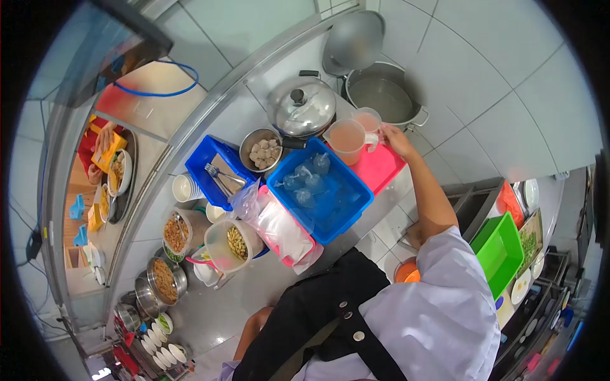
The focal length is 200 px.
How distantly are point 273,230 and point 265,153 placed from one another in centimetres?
30.0

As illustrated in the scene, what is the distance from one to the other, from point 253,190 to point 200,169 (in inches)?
8.88

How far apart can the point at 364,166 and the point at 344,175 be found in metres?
0.092

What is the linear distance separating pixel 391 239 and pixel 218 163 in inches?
53.49

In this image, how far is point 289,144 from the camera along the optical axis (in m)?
0.625

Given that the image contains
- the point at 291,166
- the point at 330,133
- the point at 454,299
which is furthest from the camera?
the point at 291,166

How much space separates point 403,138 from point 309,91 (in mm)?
364

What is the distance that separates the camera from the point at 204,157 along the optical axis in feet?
2.017

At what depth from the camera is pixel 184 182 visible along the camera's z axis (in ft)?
1.982

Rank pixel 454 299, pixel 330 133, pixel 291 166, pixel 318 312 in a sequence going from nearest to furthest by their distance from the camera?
1. pixel 454 299
2. pixel 318 312
3. pixel 330 133
4. pixel 291 166

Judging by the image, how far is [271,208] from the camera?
2.227 feet

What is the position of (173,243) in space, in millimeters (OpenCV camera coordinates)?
(-539, 180, 621)

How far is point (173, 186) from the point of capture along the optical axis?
0.571 meters

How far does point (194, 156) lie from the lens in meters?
0.566

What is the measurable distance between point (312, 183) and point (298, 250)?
230 millimetres

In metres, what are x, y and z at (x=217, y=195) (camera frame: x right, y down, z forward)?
(-0.312, -0.008, 0.609)

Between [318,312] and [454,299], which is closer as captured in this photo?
[454,299]

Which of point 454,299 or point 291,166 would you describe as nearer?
point 454,299

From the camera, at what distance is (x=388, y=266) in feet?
4.745

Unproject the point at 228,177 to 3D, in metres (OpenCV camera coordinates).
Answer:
(-0.292, -0.076, 0.661)

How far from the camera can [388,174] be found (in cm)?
69.2

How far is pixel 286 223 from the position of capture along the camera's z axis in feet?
2.122
